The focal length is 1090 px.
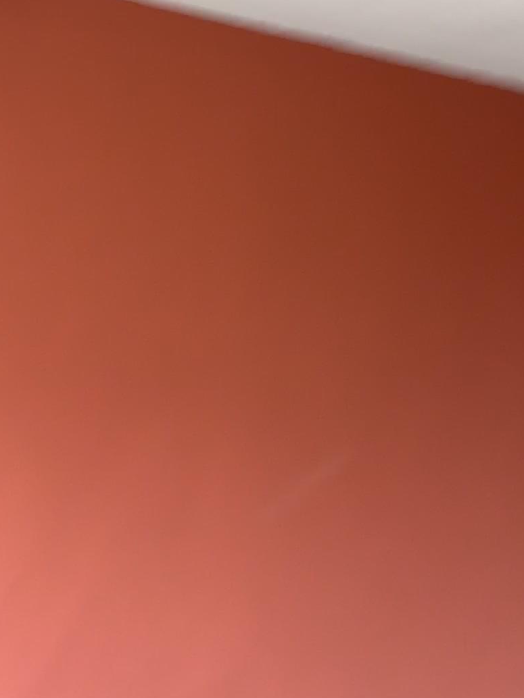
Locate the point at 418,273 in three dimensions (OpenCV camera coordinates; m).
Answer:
(0.37, -0.18, 2.55)

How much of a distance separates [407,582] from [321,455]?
1.27 feet

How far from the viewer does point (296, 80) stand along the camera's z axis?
2365mm

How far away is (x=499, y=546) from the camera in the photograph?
2703 mm

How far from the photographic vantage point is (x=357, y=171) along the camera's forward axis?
2.45 metres

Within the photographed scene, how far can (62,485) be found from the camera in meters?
2.11

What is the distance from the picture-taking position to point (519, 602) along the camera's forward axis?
2739mm

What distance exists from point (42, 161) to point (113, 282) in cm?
27

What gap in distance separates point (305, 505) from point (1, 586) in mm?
675

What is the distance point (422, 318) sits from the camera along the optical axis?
2566 mm

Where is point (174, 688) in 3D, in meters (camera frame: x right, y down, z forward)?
(-0.17, 0.67, 2.24)

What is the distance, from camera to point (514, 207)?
2.71 metres

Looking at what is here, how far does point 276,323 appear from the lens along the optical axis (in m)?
2.35

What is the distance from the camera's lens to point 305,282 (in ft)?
7.84

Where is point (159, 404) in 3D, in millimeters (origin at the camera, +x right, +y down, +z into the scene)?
(-205, 110, 2211)
